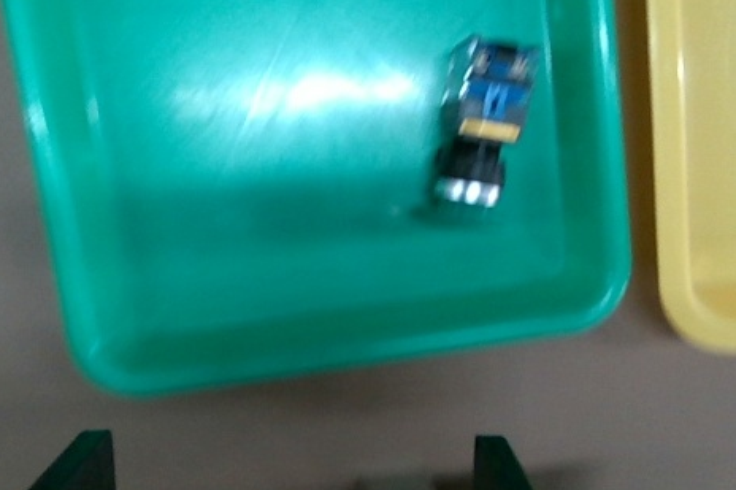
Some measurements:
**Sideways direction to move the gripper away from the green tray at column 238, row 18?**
right

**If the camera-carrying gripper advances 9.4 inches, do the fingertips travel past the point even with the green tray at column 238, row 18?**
yes

